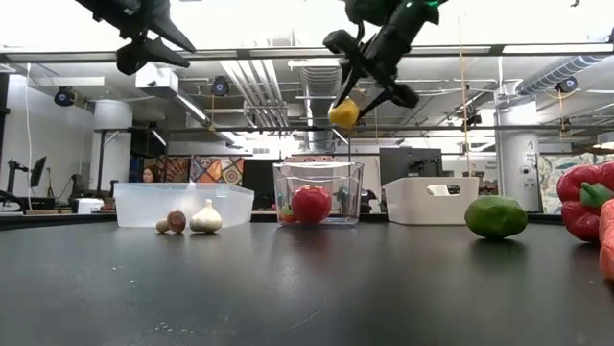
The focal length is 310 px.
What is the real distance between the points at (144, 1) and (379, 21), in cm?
37.4
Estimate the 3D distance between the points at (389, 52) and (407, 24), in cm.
5.0
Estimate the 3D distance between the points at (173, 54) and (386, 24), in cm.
35.7
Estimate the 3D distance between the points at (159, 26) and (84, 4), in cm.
11.5
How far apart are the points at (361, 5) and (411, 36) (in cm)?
10.2
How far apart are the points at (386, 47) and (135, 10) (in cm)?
38.8
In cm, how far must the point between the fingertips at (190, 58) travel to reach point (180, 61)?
1.8
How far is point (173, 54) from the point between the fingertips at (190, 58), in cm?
3.1
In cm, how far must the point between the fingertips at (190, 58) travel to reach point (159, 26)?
6.6
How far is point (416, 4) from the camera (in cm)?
48.9
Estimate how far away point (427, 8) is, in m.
0.491
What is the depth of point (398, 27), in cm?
49.6
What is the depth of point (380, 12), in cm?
52.4
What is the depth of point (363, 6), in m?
0.527
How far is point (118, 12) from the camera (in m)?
0.467
